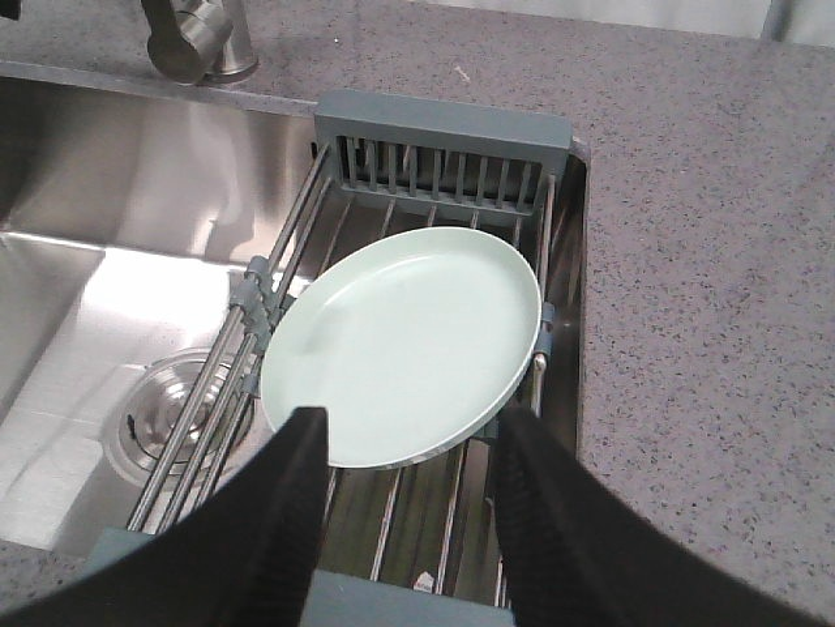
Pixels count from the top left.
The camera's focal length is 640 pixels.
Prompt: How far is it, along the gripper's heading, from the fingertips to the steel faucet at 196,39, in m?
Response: 0.358

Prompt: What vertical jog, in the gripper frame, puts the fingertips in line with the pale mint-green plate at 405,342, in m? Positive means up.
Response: -0.097

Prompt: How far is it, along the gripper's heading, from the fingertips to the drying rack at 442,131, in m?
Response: 0.354

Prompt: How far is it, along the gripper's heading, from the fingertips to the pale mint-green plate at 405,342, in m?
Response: 0.244

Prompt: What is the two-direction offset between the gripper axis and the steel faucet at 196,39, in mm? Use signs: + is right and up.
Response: [-142, 70]

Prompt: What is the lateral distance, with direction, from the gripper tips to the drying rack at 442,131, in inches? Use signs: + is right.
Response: 0.8

